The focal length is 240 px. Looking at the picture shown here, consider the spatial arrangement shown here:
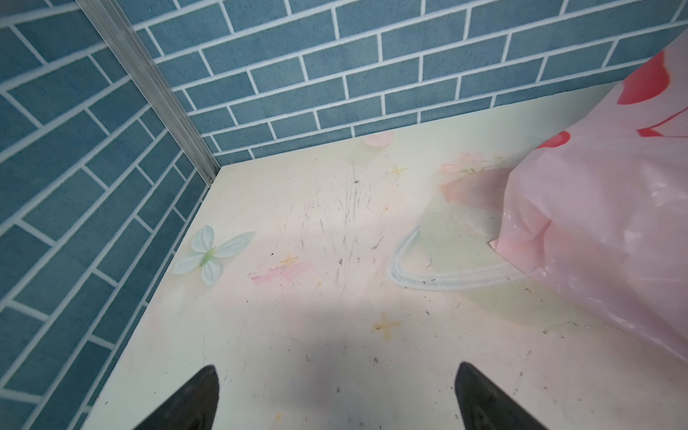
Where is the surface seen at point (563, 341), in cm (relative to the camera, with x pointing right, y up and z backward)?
(17.4, -7.9, -18.4)

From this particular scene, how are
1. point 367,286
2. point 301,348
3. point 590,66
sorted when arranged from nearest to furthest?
point 301,348
point 367,286
point 590,66

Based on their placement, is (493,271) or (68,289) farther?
(68,289)

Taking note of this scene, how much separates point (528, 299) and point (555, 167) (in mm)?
103

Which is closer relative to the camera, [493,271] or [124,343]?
[493,271]

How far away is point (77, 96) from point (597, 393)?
1.994ft

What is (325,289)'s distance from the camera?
25.5cm

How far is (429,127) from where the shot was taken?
0.402m

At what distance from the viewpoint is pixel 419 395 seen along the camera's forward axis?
0.596 ft

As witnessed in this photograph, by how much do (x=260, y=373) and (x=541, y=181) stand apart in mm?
277

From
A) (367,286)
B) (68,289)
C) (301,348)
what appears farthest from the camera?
(68,289)

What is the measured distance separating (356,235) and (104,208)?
35.3cm

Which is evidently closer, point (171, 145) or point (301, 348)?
point (301, 348)

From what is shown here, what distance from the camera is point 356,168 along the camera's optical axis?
37.6cm

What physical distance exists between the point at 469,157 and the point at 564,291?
0.642ft

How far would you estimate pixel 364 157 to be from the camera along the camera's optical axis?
0.390 metres

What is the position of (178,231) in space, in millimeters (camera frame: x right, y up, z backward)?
(-290, -1, -445)

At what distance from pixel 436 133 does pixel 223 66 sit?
0.350 m

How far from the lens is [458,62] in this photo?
377 mm

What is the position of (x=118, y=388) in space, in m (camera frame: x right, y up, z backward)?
(-0.214, -0.144, -0.235)

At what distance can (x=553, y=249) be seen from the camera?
7.71 inches

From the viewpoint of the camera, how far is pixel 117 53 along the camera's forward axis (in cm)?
35.8

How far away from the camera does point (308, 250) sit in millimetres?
294
